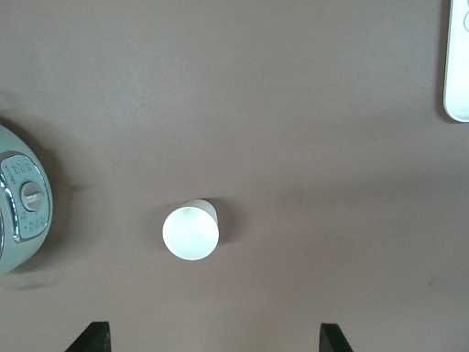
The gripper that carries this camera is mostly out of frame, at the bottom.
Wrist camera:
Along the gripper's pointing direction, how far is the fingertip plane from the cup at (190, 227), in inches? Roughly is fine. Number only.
12
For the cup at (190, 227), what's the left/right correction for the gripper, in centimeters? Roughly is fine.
left: 5
